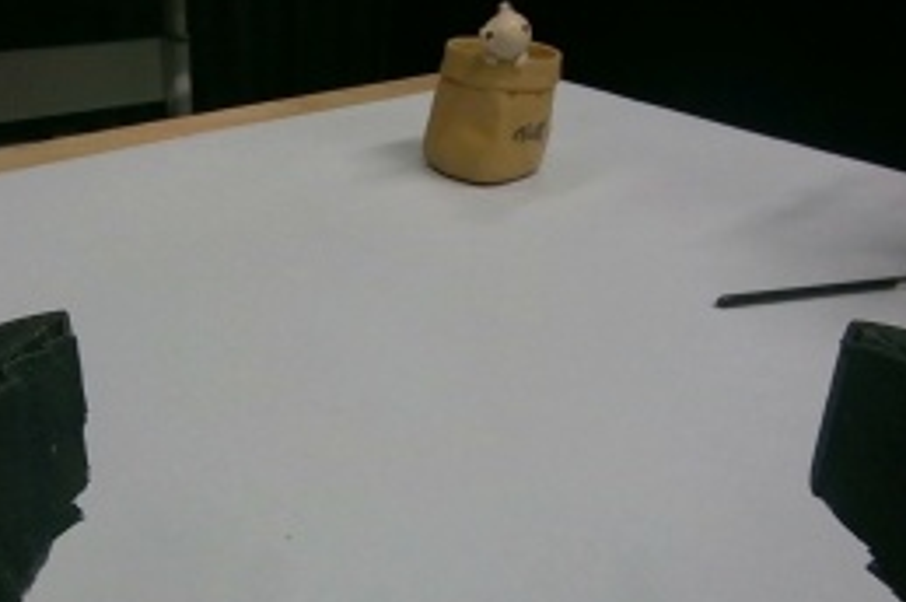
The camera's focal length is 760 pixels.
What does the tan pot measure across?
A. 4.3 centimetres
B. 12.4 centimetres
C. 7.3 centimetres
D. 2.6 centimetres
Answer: C
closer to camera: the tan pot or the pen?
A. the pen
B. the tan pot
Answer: A
